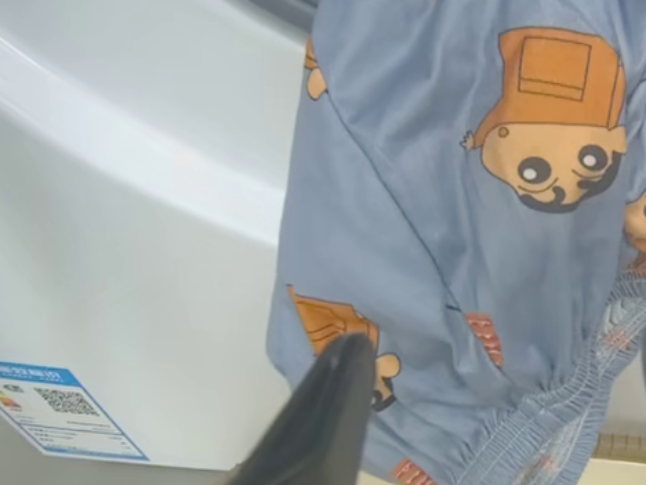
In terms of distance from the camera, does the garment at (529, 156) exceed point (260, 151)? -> No.
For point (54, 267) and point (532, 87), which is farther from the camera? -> point (54, 267)
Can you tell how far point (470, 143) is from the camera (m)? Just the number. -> 0.175
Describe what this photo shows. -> A blue-grey garment printed with cartoon characters hangs in front of a smooth white appliance. A dark gripper finger reaches up from the bottom edge, and a blue and white label is stuck on the appliance at the lower left.
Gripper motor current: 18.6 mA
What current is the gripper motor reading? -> The gripper motor current reads 18.6 mA.
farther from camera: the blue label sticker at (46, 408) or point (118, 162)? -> blue label sticker at (46, 408)
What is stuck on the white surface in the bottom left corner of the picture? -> A label with a QR code
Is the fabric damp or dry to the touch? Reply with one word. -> Unknown
